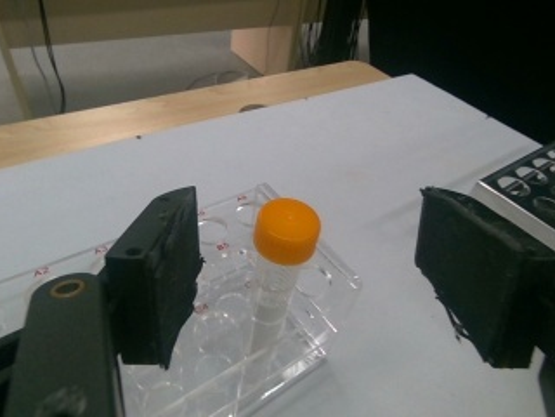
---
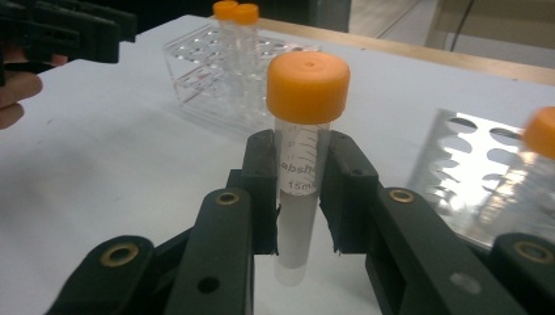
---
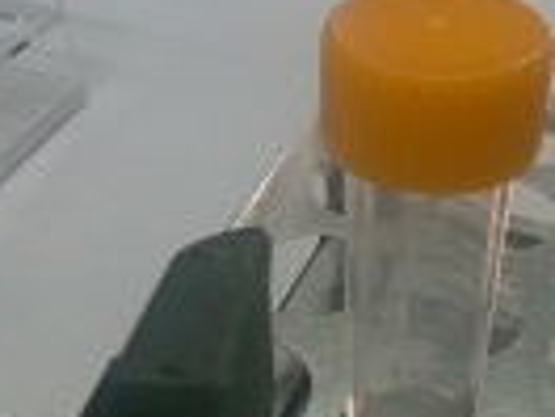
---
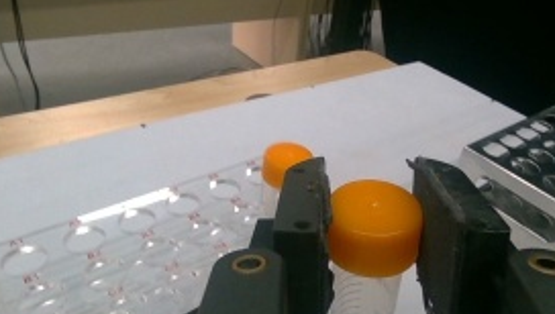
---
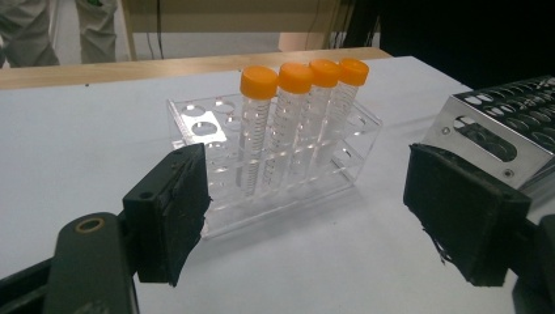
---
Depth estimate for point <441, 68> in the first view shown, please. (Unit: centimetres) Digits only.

117.0

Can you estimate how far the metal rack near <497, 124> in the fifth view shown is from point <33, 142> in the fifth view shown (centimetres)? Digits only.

43.2

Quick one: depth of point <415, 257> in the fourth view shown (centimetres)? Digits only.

9.6

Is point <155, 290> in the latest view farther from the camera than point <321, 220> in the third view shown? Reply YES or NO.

YES

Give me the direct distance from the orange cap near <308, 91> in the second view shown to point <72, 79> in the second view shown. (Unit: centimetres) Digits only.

48.9

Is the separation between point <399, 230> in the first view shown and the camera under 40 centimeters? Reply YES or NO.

YES

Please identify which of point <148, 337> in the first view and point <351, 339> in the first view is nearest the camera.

point <148, 337> in the first view

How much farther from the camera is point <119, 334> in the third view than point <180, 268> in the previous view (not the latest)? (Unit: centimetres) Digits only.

3.9

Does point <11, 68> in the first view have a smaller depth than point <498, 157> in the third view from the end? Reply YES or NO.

NO

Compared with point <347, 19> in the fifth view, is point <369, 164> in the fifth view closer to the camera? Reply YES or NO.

YES

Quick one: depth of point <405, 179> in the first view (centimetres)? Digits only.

35.2

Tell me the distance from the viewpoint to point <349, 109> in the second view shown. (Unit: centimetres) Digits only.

32.9

